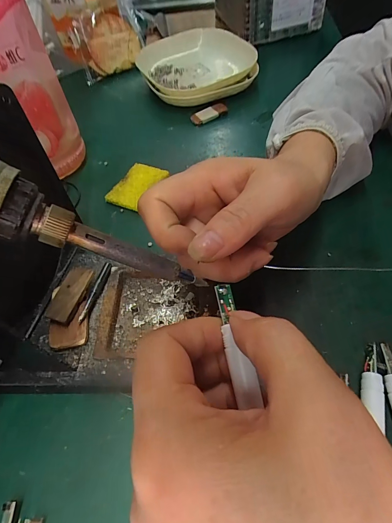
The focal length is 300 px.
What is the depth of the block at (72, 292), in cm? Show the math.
Endpoints: (85, 267), (53, 321)
Physical size ≈ 4.3 cm
Apparent size = √((85 - 53)² + (321 - 267)²) = 63 px
Depth = focal length · physical size / apparent size = 300 · 4.3 / 63 = 20.5 cm
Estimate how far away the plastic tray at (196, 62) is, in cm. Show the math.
Endpoints: (148, 83), (256, 48)
Physical size ≈ 15.2 cm
Apparent size = √((256 - 148)² + (83 - 48)²) = 114 px
Depth = focal length · physical size / apparent size = 300 · 15.2 / 114 = 40.0 cm
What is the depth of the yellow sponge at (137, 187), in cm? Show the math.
Endpoints: (105, 200), (169, 172)
Physical size ≈ 6.7 cm
Apparent size = √((169 - 105)² + (200 - 172)²) = 70 px
Depth = focal length · physical size / apparent size = 300 · 6.7 / 70 = 28.7 cm
